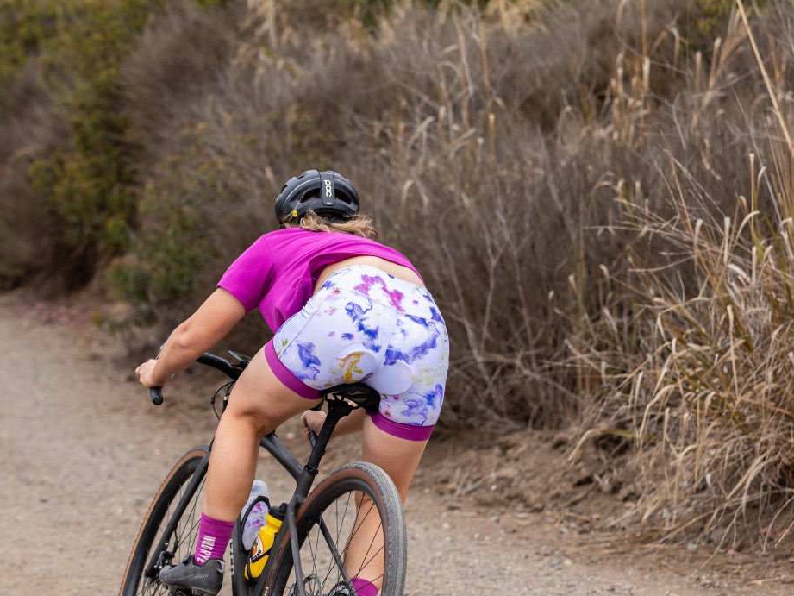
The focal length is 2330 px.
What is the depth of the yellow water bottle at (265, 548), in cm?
740.2
